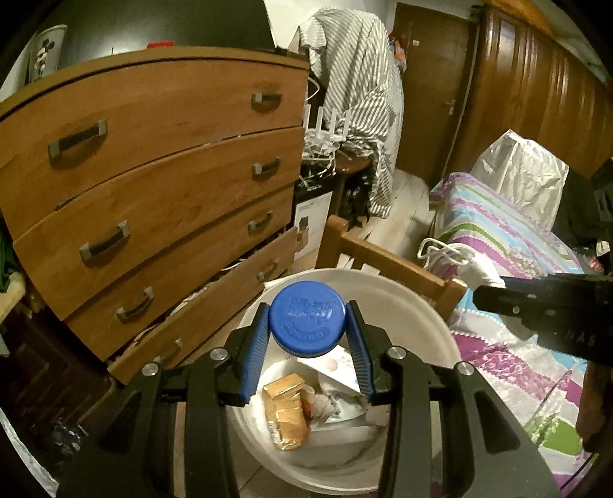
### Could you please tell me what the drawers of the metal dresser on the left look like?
The dresser is actually wooden, and its brown drawers have dark handles.

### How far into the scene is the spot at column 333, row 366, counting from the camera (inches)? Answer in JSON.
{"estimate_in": 12.4}

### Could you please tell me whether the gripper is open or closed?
Closed around a blue cap

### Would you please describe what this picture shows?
A black gripper with blue pads holds a round blue cap above a white bin containing rubbish, in a bedroom with a wooden dresser, a bed with a colourful cover and a striped cloth hanging in the background.

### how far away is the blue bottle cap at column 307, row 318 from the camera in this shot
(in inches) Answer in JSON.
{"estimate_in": 4.3}

